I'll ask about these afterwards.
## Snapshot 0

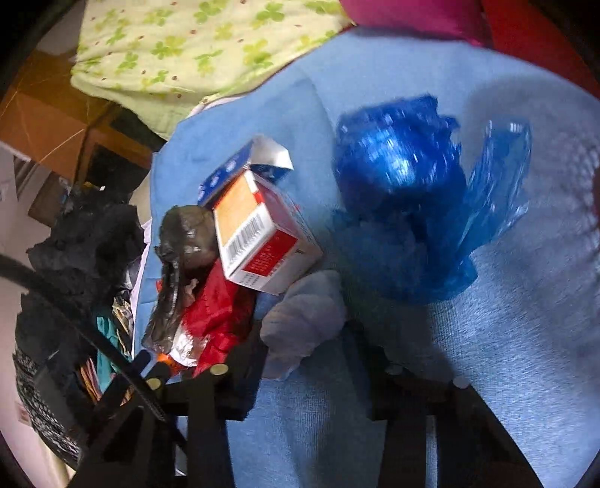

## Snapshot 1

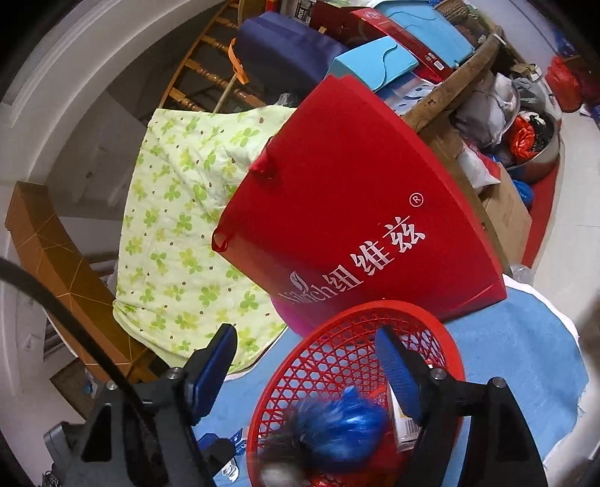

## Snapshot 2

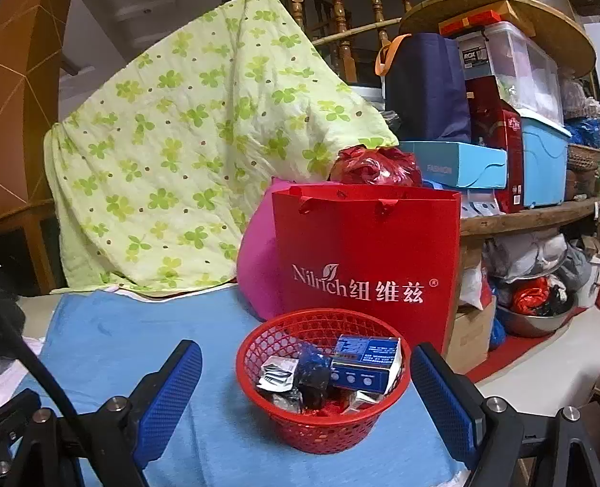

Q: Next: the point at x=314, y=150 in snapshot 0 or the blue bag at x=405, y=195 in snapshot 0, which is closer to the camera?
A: The blue bag at x=405, y=195 in snapshot 0.
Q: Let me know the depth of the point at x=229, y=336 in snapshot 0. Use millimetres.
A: About 141 millimetres.
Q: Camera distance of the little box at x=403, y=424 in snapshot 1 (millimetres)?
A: About 142 millimetres.
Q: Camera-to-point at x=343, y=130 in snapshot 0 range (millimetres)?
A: About 90 millimetres.
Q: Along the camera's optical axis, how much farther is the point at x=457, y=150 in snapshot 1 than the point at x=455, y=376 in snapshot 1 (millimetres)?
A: About 300 millimetres.
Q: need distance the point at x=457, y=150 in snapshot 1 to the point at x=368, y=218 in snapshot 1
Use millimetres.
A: About 435 millimetres.
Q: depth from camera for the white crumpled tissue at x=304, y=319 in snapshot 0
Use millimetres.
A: About 103 millimetres.
